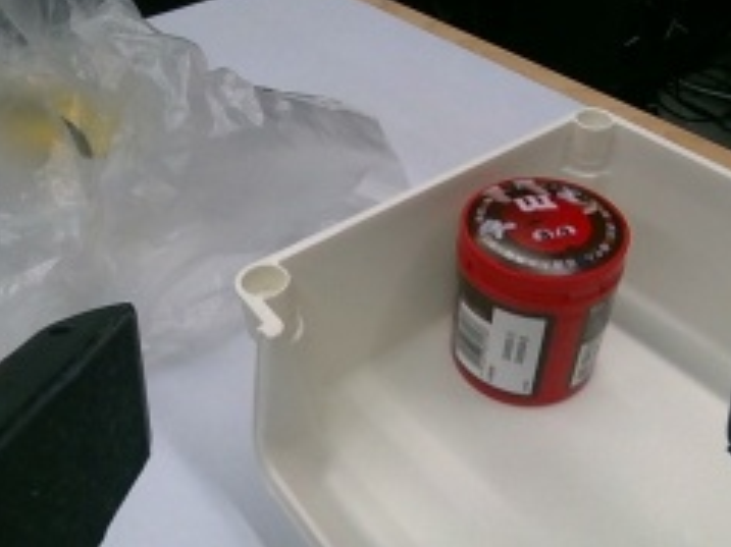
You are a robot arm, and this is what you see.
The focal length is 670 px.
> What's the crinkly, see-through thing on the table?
It's a clear plastic bag with something yellow showing through it.
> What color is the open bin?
Off-white
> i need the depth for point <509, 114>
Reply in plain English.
Point <509, 114> is at a depth of 466 mm.
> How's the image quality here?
Soft and low-res, a bit dim
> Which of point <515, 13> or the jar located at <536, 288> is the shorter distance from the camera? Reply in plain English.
Between point <515, 13> and the jar located at <536, 288>, the one more in the foreground is the jar located at <536, 288>.
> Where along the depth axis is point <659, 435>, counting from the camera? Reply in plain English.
The scene depth at point <659, 435> is 272 mm.
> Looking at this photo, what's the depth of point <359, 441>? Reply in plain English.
Relative to the camera, point <359, 441> sits at a depth of 273 mm.
